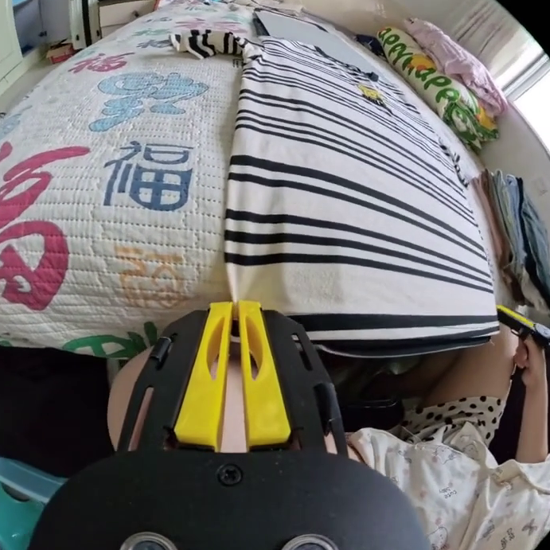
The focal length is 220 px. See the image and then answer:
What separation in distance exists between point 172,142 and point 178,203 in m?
0.097

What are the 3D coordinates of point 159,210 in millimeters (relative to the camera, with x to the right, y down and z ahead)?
(-105, -63, 187)

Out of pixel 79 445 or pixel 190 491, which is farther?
pixel 79 445

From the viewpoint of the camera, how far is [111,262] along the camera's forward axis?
172 mm

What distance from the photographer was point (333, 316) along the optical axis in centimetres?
21.0

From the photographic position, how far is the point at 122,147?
0.197 meters

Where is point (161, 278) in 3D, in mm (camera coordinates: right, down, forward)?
(-107, 2, 196)

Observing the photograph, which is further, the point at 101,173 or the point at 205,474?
the point at 101,173

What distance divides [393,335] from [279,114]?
335mm

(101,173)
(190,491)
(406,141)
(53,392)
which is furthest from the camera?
(406,141)

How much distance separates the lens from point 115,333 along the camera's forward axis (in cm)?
23.0

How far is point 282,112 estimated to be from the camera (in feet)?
0.984

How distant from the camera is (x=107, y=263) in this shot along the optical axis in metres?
0.171

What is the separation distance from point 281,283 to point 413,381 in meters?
0.750

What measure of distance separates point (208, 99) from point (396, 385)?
99.1 cm

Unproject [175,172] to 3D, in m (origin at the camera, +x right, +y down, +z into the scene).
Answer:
(-0.098, -0.109, 0.205)

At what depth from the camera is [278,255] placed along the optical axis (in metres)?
0.214

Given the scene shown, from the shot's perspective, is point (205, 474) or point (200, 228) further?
point (200, 228)

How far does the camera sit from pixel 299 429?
0.195 ft

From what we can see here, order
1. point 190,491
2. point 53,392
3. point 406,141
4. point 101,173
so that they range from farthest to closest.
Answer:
point 406,141, point 53,392, point 101,173, point 190,491

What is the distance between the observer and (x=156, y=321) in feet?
0.774

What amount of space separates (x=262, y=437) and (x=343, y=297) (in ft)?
0.595

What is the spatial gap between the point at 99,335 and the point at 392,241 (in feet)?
1.308
